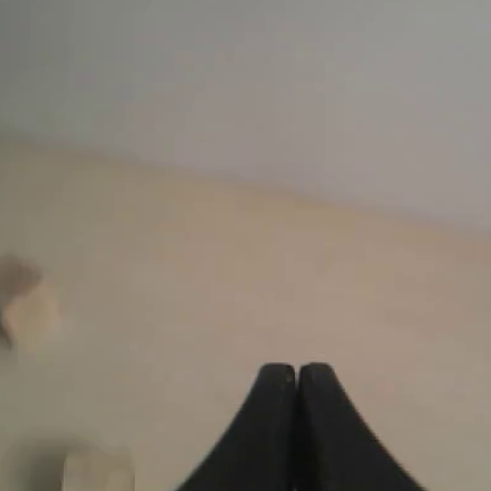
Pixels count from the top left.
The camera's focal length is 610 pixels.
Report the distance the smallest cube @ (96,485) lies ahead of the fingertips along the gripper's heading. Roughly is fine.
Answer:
Around 23 centimeters to go.
